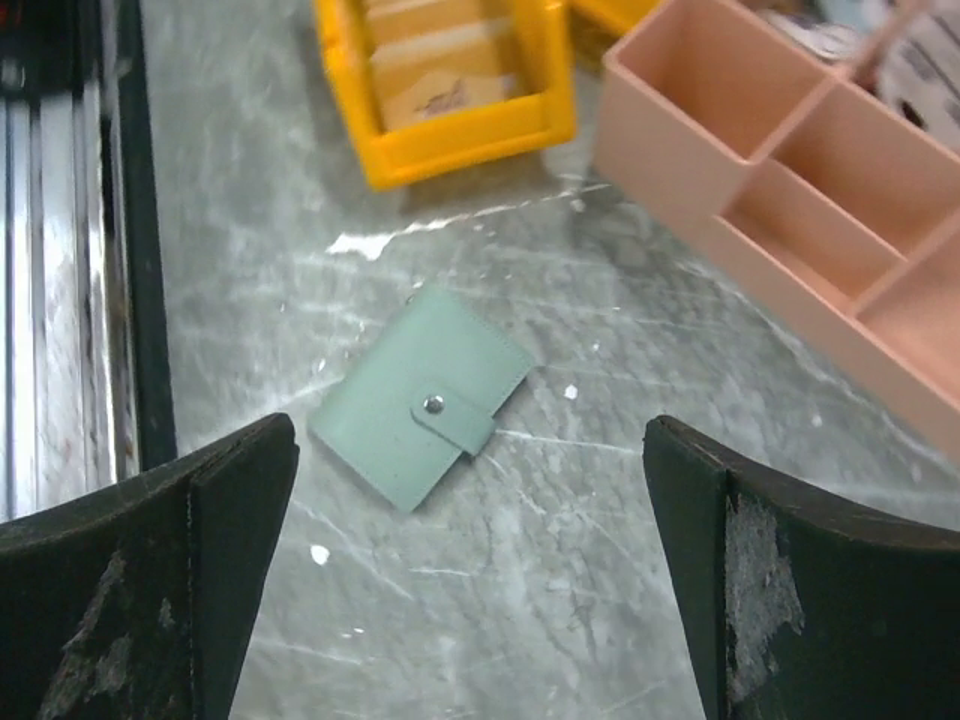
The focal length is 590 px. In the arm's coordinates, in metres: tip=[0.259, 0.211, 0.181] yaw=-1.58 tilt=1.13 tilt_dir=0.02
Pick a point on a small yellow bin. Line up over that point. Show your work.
Small yellow bin: at (534, 120)
Going straight down, the gripper lands at: (505, 467)
Gap right in the image ≈ 0.017 m
Gap up in the image ≈ 0.183 m
Image right, in the arm's axes = (cos(yaw), sin(yaw)) = (cos(-1.58), sin(-1.58)) = (-0.009, -1.000)
Image up, in the arm's axes = (-sin(yaw), cos(yaw)) = (1.000, -0.009)
Move = gap right × image right + gap up × image up = 0.017 × (-0.009, -1.000) + 0.183 × (1.000, -0.009) = (0.183, -0.019) m
Goal = tip + move = (0.259, 0.211) + (0.183, -0.019) = (0.442, 0.192) m
Length of the move = √(0.183² + (-0.019)²) = 0.184 m
Already lined up (within 0.02 m)? 0.184 ≥ 0.02, so no
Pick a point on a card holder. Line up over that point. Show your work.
Card holder: at (417, 401)
Going straight down, the gripper lands at: (505, 467)
Gap right in the image ≈ -0.046 m
Gap up in the image ≈ 0.034 m
Image right, in the arm's axes = (cos(yaw), sin(yaw)) = (cos(-1.58), sin(-1.58)) = (-0.009, -1.000)
Image up, in the arm's axes = (-sin(yaw), cos(yaw)) = (1.000, -0.009)
Move = gap right × image right + gap up × image up = -0.046 × (-0.009, -1.000) + 0.034 × (1.000, -0.009) = (0.034, 0.046) m
Goal = tip + move = (0.259, 0.211) + (0.034, 0.046) = (0.293, 0.257) m
Length of the move = √(0.034² + 0.046²) = 0.057 m
Already lined up (within 0.02 m)? 0.057 ≥ 0.02, so no
